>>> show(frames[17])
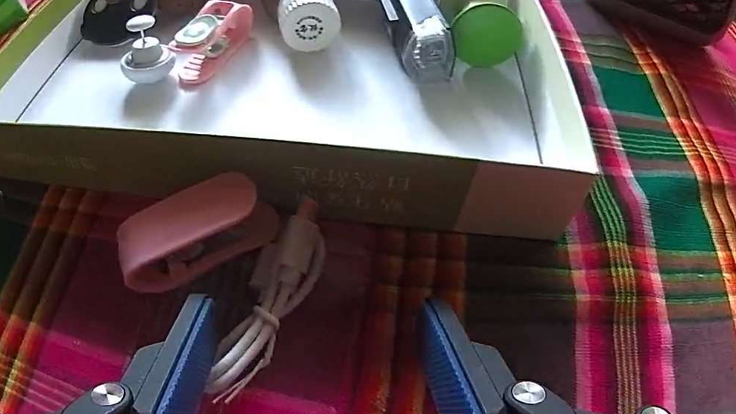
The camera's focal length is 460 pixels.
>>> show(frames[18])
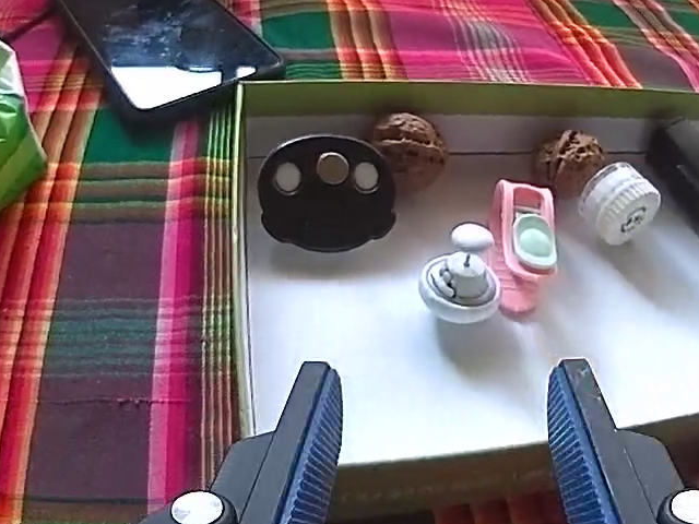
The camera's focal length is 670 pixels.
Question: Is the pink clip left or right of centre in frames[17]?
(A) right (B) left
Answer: B

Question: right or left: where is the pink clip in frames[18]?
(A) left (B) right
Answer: B

